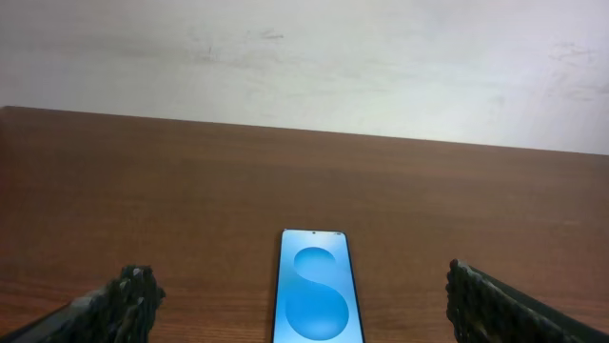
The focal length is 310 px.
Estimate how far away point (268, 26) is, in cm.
53.2
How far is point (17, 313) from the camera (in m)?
0.243
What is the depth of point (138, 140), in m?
0.513
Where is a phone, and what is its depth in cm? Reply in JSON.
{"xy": [318, 317], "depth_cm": 26.1}
